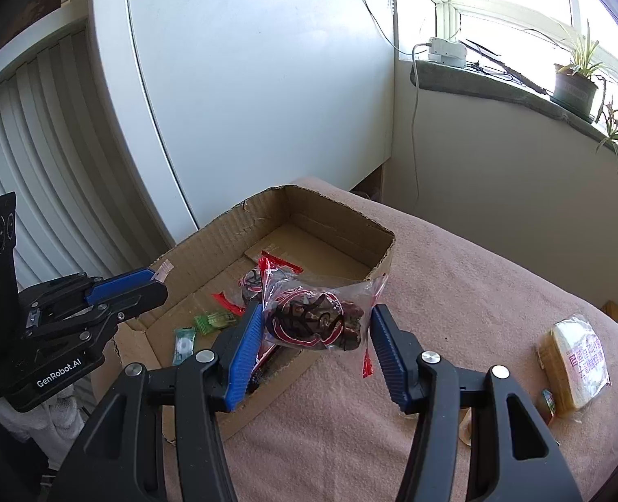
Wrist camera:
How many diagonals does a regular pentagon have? A regular pentagon has five diagonals.
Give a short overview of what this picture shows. A black gripper with blue pads holds a clear and red wrapped package near an open cardboard box on a pinkish cloth-covered surface. A few other wrapped items are in the box, and another package lies to the right. A second robot gripper is at the left, and potted plants sit on a windowsill in the back.
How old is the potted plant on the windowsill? The photo can't show how old the plant is.
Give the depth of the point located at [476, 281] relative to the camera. 24.1 cm
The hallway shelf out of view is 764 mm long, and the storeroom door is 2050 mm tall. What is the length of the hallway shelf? 764 mm
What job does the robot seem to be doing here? Moving wrapped items into or out of a box
